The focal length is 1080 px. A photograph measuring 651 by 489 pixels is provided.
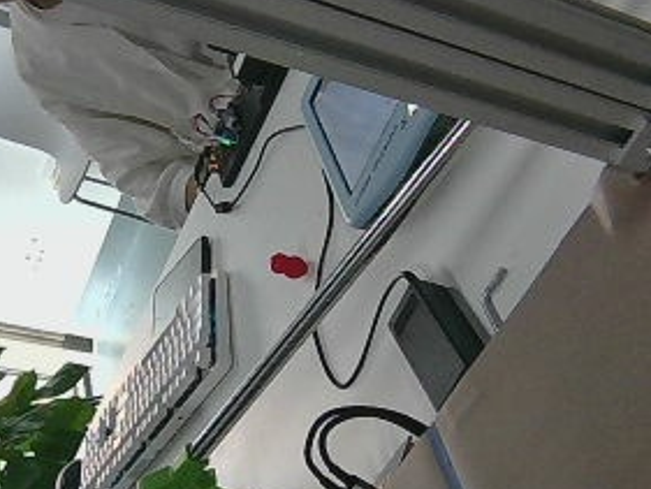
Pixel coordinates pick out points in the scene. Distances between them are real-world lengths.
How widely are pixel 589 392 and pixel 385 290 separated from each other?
0.349 m

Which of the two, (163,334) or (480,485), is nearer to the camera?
(480,485)

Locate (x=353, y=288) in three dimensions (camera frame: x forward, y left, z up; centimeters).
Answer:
(93.5, -2.4, -3.8)

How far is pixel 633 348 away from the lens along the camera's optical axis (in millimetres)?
526

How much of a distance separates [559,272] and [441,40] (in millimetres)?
174

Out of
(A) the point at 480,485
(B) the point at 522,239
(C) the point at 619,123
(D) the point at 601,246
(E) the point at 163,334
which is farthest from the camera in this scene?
(E) the point at 163,334

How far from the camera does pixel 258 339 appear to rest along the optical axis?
108.6 centimetres

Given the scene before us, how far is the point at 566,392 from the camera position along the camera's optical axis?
0.559 metres

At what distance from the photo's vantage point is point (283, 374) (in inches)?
40.22

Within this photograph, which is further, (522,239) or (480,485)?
(522,239)

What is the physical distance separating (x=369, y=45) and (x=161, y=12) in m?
0.088

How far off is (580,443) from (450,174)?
0.335m

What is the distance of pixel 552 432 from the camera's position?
56.3 centimetres

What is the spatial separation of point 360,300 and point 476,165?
167 millimetres

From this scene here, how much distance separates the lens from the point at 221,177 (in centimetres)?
124.4

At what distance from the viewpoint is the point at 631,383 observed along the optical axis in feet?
1.715

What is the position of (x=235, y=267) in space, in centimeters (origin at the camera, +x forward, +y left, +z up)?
(117.5, 9.9, -2.5)

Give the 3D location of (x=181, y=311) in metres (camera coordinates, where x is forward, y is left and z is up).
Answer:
(1.224, 0.164, -0.077)

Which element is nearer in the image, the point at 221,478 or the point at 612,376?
the point at 612,376

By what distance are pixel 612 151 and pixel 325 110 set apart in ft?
1.635

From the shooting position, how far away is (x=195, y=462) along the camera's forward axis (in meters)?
0.947

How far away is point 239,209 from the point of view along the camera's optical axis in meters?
1.206

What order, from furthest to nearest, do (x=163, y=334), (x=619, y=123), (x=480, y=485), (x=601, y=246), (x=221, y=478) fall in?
(x=163, y=334)
(x=221, y=478)
(x=480, y=485)
(x=601, y=246)
(x=619, y=123)
